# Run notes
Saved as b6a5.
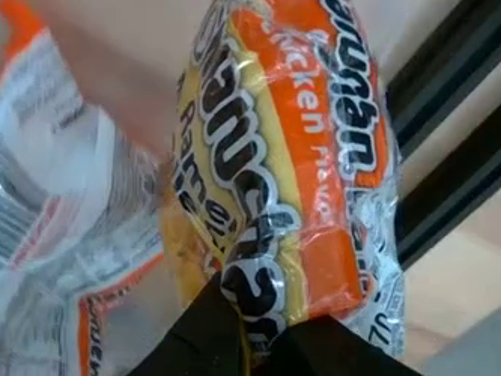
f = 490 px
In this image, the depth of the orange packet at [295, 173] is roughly 0.085 meters.
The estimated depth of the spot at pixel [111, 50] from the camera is 0.190 meters.
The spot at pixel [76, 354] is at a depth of 0.162 meters.
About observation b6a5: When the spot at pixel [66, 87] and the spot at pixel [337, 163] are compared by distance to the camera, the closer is the spot at pixel [337, 163].
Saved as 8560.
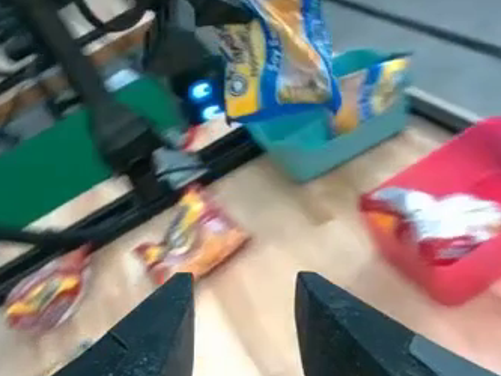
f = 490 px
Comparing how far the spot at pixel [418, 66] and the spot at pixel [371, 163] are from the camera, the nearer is the spot at pixel [371, 163].
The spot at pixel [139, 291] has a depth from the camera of 0.626 meters.
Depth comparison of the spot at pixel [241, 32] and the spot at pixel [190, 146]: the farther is the spot at pixel [190, 146].
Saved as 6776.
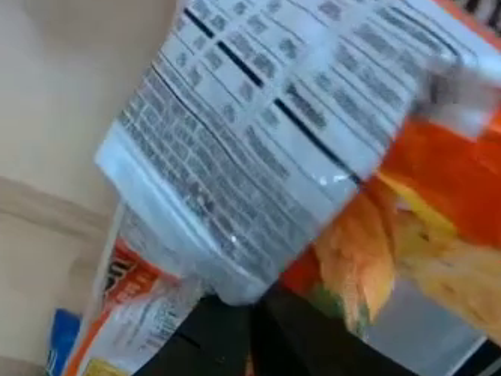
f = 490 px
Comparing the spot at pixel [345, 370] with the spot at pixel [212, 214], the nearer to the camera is the spot at pixel [345, 370].
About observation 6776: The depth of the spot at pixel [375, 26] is 0.085 meters.
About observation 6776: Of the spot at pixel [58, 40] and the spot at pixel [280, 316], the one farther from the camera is the spot at pixel [58, 40].
